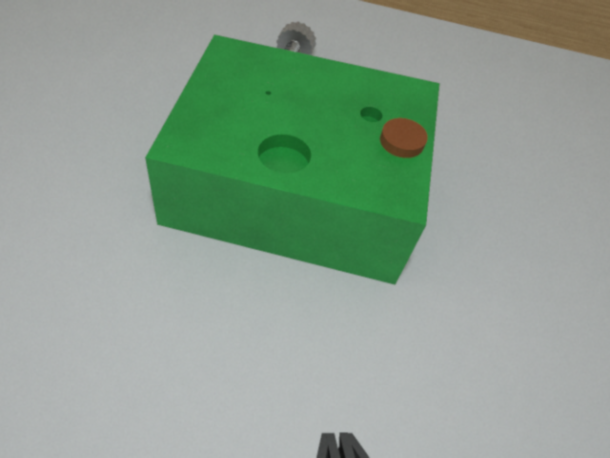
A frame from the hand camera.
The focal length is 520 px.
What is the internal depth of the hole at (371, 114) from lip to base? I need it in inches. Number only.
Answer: 0.4
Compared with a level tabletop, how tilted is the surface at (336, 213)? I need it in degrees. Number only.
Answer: 90
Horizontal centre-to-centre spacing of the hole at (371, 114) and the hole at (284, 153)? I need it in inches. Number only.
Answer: 3.1
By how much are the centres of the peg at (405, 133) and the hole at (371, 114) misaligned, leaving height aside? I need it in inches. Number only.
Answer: 1.3
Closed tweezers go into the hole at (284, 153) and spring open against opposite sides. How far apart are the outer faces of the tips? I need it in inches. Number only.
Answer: 1.5
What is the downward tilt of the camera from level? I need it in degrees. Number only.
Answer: 53
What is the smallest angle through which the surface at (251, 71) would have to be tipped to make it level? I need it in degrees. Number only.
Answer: 0
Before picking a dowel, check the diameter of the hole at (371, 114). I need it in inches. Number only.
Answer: 0.7
